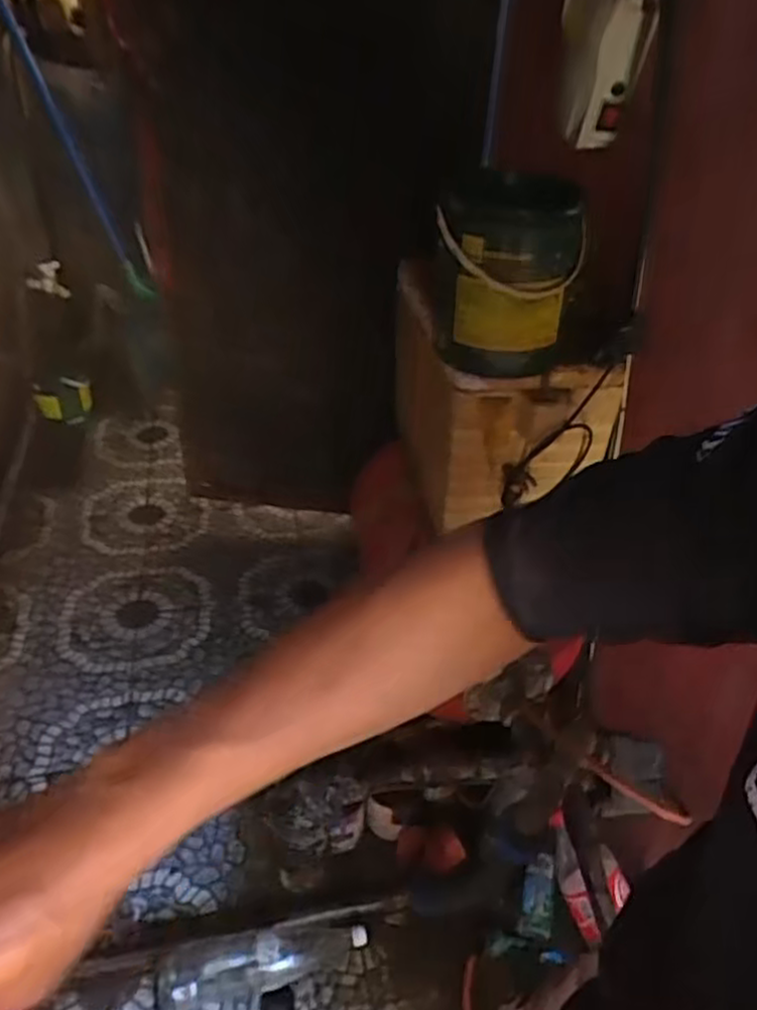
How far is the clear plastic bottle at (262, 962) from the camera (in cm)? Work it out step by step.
Edges: (155, 976), (367, 943)
True span: about 35.8 cm
Apparent span = sqrt((367 - 155)^2 + (976 - 943)^2) = 215 px
Focal length: about 760 px
Distance from the camera = focal length * true span / apparent span = 760 * 35.8 / 215 = 126.5 cm
